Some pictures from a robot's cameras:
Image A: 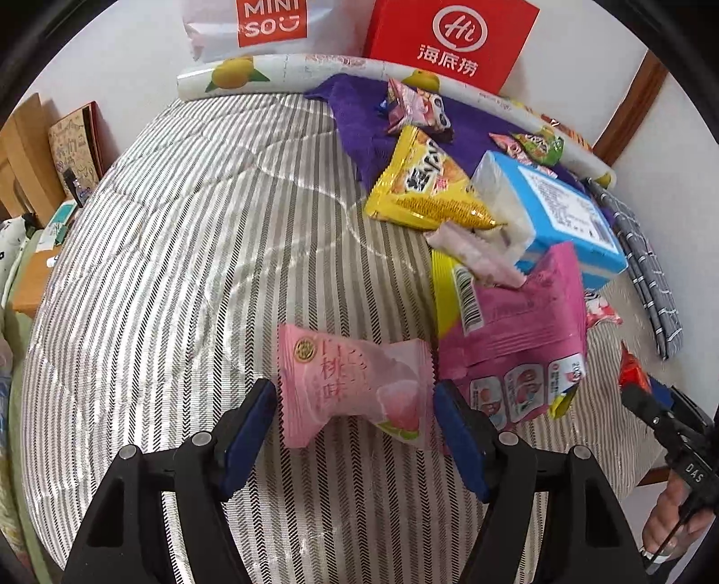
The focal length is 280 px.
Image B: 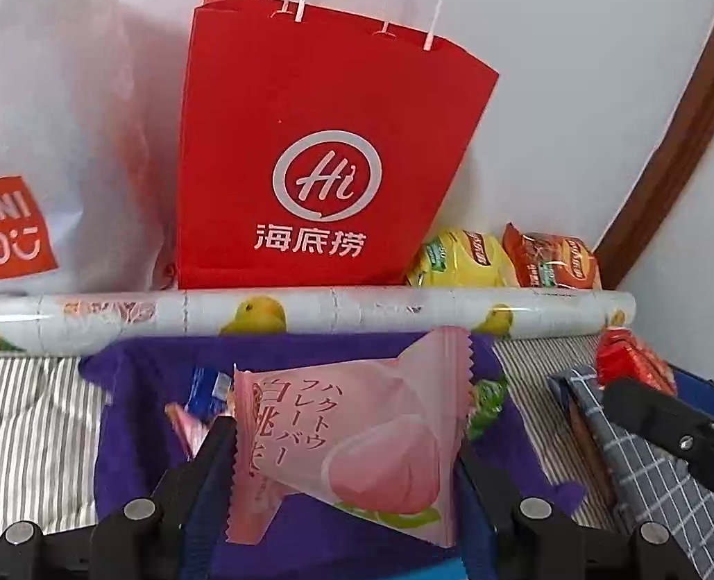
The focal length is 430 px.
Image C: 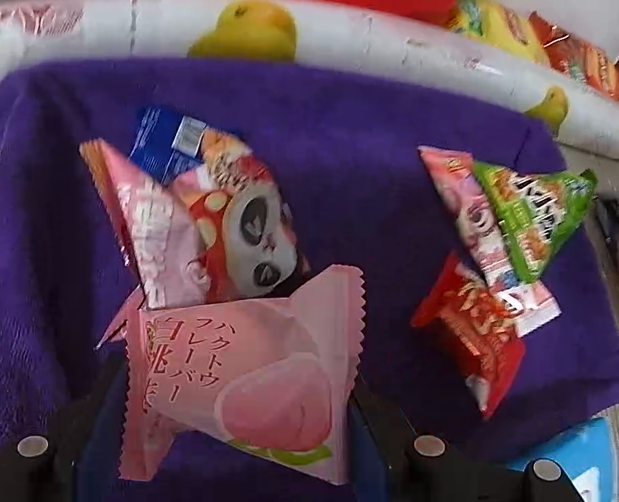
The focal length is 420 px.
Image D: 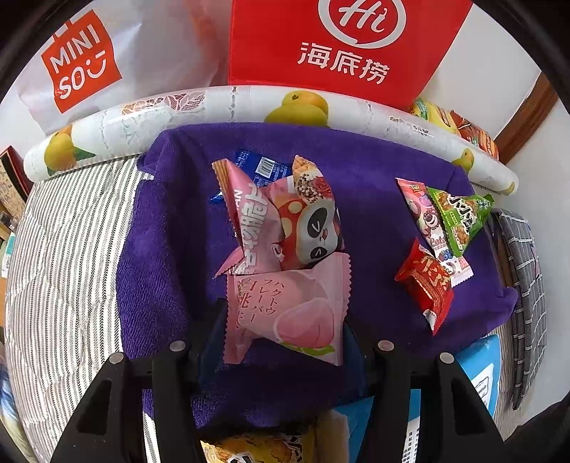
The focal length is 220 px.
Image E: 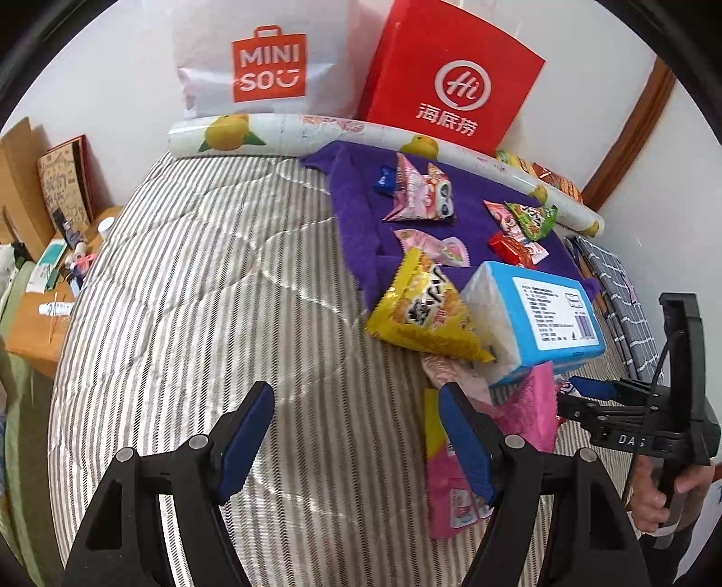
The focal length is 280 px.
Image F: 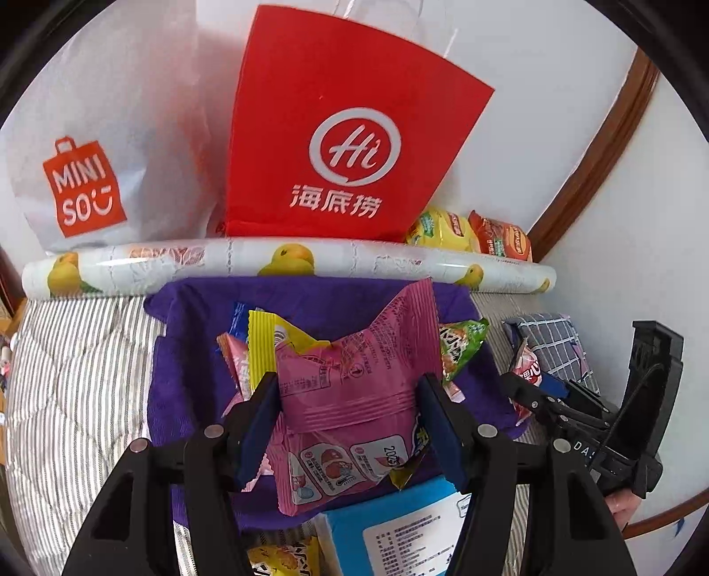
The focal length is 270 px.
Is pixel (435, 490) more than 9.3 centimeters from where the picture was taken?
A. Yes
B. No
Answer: A
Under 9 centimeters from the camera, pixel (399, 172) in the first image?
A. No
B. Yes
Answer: A
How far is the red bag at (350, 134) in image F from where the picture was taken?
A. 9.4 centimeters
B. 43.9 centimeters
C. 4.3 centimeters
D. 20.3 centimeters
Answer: D
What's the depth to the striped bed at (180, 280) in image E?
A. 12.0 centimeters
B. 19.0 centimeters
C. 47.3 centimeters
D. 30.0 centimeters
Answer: B
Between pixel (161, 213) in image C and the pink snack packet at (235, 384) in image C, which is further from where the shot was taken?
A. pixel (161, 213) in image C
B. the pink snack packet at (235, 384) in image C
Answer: A
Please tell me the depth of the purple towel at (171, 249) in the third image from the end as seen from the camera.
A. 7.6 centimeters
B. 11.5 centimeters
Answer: B
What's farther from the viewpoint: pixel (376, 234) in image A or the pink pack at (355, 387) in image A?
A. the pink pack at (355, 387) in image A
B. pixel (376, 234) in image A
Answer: B
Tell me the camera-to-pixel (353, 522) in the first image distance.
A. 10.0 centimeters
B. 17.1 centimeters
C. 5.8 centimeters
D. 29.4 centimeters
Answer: A
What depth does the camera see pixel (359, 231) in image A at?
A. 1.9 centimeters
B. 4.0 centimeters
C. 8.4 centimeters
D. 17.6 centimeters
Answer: D
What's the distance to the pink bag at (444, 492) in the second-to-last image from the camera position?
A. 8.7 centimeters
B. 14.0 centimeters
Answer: B
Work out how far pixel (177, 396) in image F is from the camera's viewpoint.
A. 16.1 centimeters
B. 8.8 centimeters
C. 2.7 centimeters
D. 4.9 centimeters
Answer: A
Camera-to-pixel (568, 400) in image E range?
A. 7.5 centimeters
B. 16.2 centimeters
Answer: B
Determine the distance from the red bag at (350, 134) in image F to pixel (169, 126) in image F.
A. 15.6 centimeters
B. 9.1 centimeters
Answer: A
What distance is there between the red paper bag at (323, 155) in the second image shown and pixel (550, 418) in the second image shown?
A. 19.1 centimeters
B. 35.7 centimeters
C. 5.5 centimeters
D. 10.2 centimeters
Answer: B
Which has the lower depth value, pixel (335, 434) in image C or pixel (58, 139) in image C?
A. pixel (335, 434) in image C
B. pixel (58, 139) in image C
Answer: A
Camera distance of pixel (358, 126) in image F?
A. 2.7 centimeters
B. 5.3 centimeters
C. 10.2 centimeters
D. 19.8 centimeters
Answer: D
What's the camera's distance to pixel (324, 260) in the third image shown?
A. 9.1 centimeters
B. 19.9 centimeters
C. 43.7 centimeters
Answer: B
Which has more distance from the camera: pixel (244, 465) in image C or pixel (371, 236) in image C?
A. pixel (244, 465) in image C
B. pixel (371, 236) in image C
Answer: B
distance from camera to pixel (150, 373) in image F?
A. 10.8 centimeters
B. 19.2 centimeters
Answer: B
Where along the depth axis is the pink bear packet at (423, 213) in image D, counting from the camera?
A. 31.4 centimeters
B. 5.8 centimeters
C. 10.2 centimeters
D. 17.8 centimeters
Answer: D
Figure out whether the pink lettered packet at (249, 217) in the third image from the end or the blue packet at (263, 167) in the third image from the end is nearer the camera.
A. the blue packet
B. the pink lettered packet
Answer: B
